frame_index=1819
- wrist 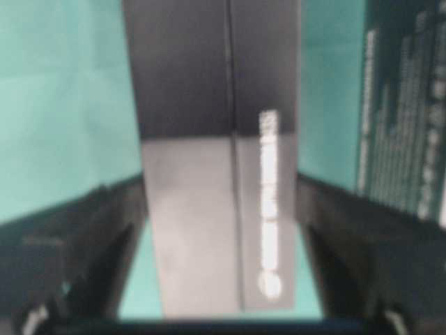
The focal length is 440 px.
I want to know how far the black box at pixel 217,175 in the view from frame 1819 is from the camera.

Close to 0.142 meters.

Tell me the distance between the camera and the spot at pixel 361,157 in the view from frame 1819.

Roughly 0.231 meters from the viewpoint.

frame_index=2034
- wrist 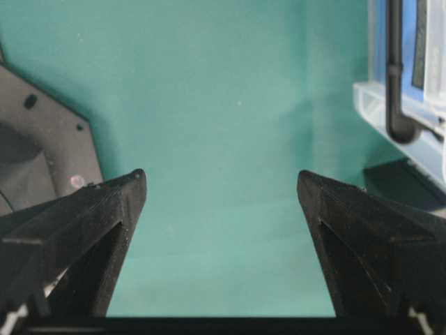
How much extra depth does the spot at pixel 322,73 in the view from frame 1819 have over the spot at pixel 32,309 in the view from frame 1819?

That's about 0.128 meters.

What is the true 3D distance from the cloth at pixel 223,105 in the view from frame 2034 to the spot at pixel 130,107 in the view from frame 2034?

About 0.073 meters apart.

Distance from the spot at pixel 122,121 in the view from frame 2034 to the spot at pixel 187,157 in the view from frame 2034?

0.061 meters

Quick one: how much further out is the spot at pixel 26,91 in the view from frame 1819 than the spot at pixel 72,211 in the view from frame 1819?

Just about 0.096 meters.

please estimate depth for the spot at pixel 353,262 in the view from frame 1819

Roughly 0.102 meters.

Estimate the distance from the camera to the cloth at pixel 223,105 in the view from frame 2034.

0.355 meters from the camera.

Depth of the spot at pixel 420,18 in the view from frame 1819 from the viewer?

About 0.153 meters from the camera.

